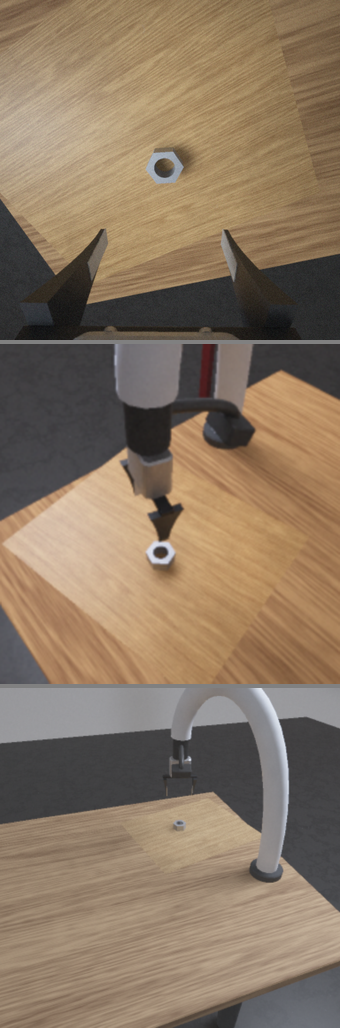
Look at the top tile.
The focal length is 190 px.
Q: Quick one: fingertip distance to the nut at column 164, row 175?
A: 10.5 centimeters
